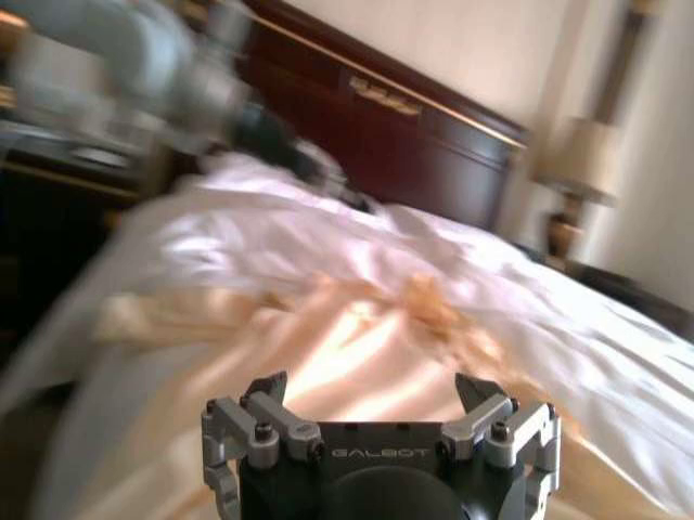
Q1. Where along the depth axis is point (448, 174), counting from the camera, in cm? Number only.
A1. 208.5

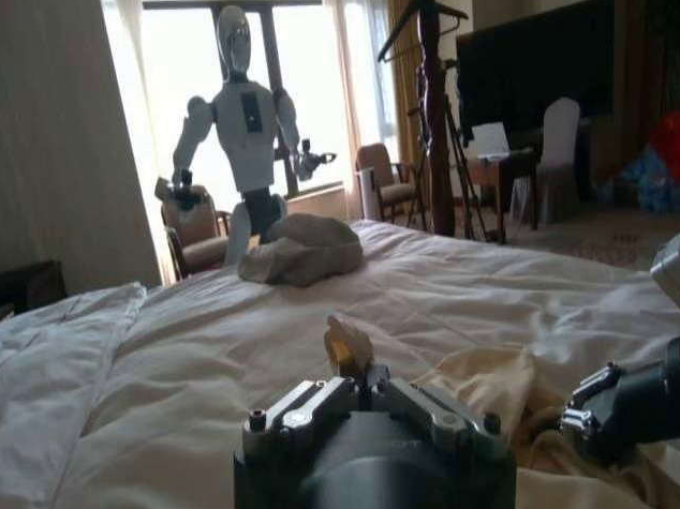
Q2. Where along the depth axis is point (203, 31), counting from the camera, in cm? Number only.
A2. 407.3

